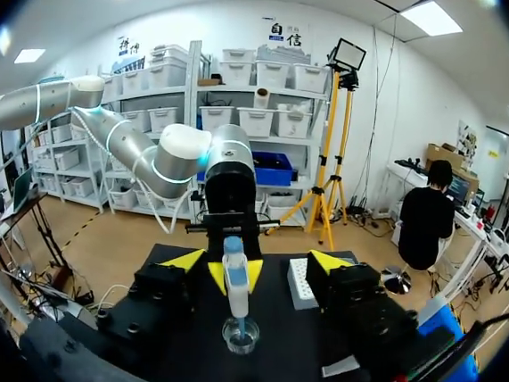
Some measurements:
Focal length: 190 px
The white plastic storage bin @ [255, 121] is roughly 24.4 cm across.
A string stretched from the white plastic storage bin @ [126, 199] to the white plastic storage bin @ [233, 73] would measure 169.3 cm.
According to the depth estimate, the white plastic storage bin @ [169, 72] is 130.6 cm from the camera.
